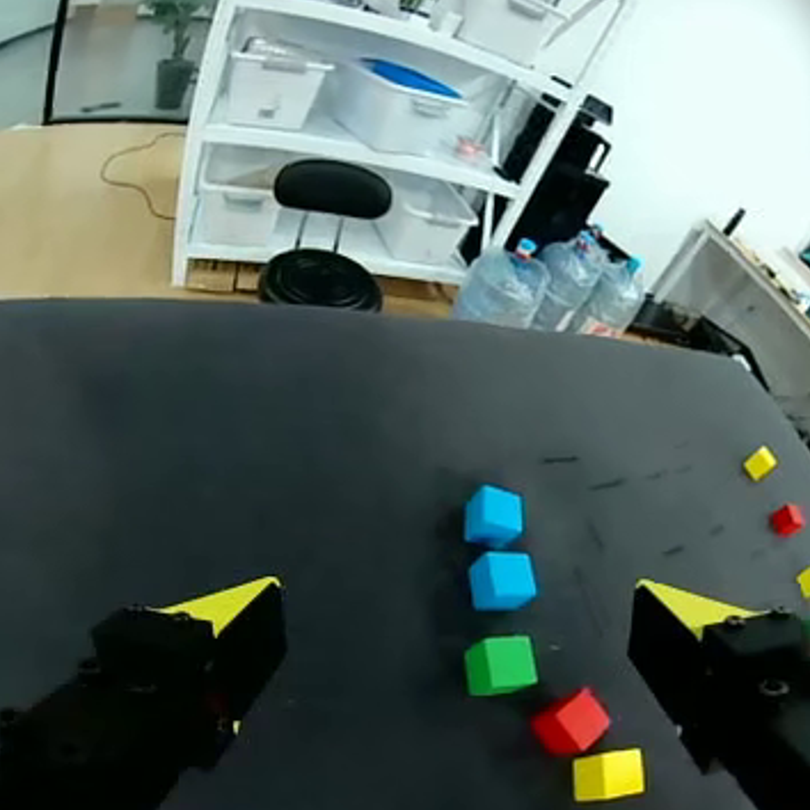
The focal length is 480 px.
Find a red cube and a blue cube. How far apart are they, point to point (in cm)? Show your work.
Red cube: at (568, 726), depth ≈ 22.7 cm
Blue cube: at (504, 582), depth ≈ 28.2 cm
Difference in the image plane ≈ 8.2 cm
Depth difference = 28.2 − 22.7 = 5.5 cm
Total distance = √(difference in the image plane² + depth difference²) = √(8.2² + 5.5²) = 9.9 cm
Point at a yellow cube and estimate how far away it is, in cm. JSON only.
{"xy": [605, 776], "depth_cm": 20.9}
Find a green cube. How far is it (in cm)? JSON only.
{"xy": [504, 662], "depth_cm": 24.3}
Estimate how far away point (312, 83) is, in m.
1.084
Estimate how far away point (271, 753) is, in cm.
18.5
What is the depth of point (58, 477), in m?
0.223
